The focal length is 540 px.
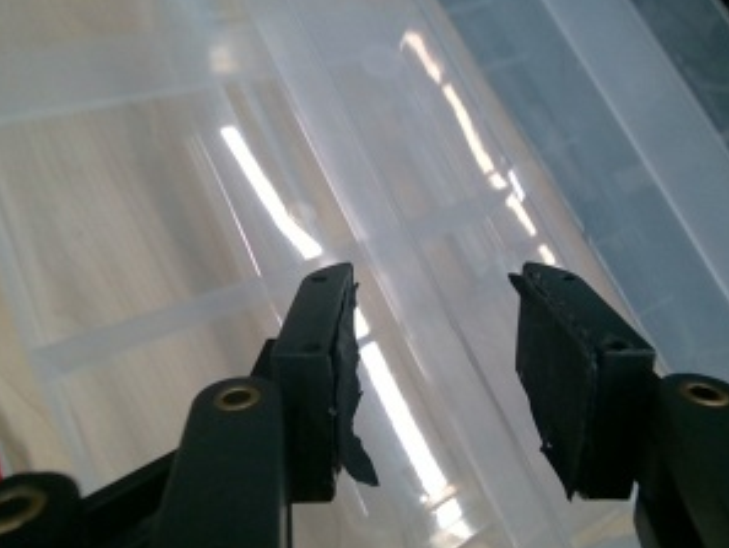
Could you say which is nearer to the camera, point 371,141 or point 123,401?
point 123,401

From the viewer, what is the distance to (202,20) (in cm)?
34.9

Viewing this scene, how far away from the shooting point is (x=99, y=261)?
28.1 centimetres

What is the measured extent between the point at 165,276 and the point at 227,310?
37 mm

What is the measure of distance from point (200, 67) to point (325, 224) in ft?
0.420

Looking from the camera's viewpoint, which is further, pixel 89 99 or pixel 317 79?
pixel 317 79

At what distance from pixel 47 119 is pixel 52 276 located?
3.61 inches

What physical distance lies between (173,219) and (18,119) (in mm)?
97

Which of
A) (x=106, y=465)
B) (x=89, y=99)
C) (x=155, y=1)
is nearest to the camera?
(x=106, y=465)

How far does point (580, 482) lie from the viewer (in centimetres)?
7.5

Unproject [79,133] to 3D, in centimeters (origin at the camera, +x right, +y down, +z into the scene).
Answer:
(-15.7, -7.7, 30.1)

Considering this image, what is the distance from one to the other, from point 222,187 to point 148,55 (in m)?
0.099

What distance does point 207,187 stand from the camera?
31.0 cm

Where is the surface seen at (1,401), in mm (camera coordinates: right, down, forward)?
(-163, 58, 249)

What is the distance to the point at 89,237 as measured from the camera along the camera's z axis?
11.18 inches

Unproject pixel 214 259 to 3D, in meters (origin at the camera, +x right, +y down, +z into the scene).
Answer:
(-0.082, -0.008, 0.298)

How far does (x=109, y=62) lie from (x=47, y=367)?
180 mm

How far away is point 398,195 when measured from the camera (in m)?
0.340

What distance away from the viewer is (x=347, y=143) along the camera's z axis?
34.4 cm

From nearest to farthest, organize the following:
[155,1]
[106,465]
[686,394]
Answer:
[686,394]
[106,465]
[155,1]

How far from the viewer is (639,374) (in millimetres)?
69

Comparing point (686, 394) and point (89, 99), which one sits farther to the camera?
point (89, 99)

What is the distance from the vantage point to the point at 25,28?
0.314m
